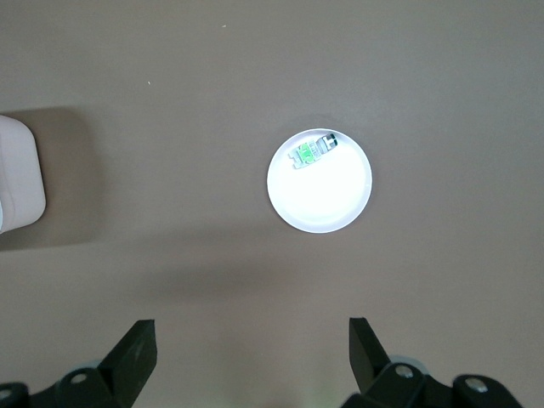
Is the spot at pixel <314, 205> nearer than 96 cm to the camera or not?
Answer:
Yep
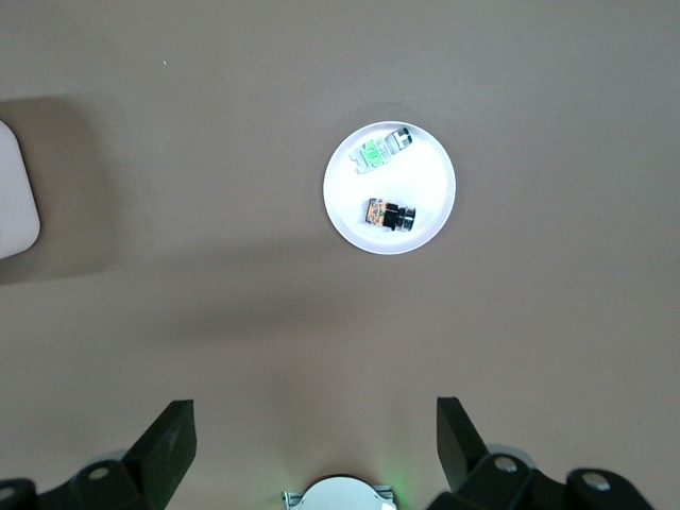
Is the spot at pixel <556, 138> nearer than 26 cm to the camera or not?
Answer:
Nope
